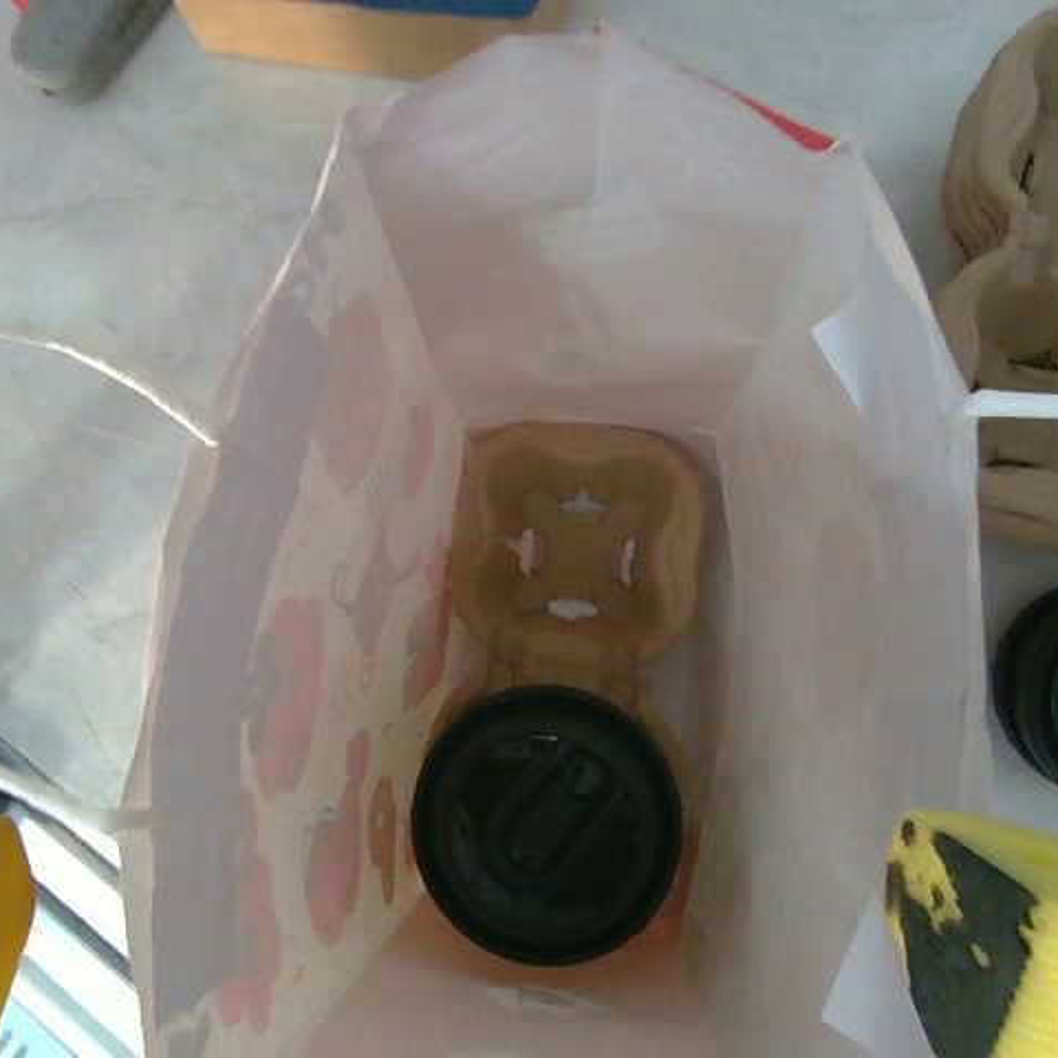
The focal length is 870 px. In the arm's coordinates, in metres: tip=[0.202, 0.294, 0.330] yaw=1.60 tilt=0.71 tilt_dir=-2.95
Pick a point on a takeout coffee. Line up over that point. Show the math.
Takeout coffee: pixel (545, 823)
Spot straight below the gripper: (538, 783)
Gap right in the image ≈ 0.002 m
Gap up in the image ≈ -0.012 m
Image right, in the arm's axes = (cos(yaw), sin(yaw)) = (cos(1.60), sin(1.60)) = (-0.029, 1.000)
Image up, in the arm's axes = (-sin(yaw), cos(yaw)) = (-1.000, -0.029)
Move = gap right × image right + gap up × image up = 0.002 × (-0.029, 1.000) + (-0.012) × (-1.000, -0.029) = (0.012, 0.002) m
Goal = tip + move = (0.202, 0.294) + (0.012, 0.002) = (0.214, 0.296) m
Distance to move = √(0.012² + 0.002²) = 0.012 m
Lined up to begin with (within 0.02 m)? 0.012 < 0.02, so yes
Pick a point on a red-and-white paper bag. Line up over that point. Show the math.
Red-and-white paper bag: pixel (298, 662)
Spot straight below the gripper: (538, 783)
Gap right in the image ≈ -0.061 m
Gap up in the image ≈ 0.035 m
Image right, in the arm's axes = (cos(yaw), sin(yaw)) = (cos(1.60), sin(1.60)) = (-0.029, 1.000)
Image up, in the arm's axes = (-sin(yaw), cos(yaw)) = (-1.000, -0.029)
Move = gap right × image right + gap up × image up = -0.061 × (-0.029, 1.000) + 0.035 × (-1.000, -0.029) = (-0.033, -0.062) m
Goal = tip + move = (0.202, 0.294) + (-0.033, -0.062) = (0.169, 0.232) m
Distance to move = √((-0.033)² + (-0.062)²) = 0.070 m
Lined up to begin with (within 0.02 m)? 0.070 ≥ 0.02, so no
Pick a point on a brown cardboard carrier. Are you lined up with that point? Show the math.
Brown cardboard carrier: pixel (580, 541)
Spot straight below the gripper: (538, 783)
Gap right in the image ≈ 0.019 m
Gap up in the image ≈ 0.106 m
Image right, in the arm's axes = (cos(yaw), sin(yaw)) = (cos(1.60), sin(1.60)) = (-0.029, 1.000)
Image up, in the arm's axes = (-sin(yaw), cos(yaw)) = (-1.000, -0.029)
Move = gap right × image right + gap up × image up = 0.019 × (-0.029, 1.000) + 0.106 × (-1.000, -0.029) = (-0.107, 0.016) m
Goal = tip + move = (0.202, 0.294) + (-0.107, 0.016) = (0.095, 0.310) m
Distance to move = √((-0.107)² + 0.016²) = 0.108 m
Lined up (within 0.02 m)? 0.108 ≥ 0.02, so no
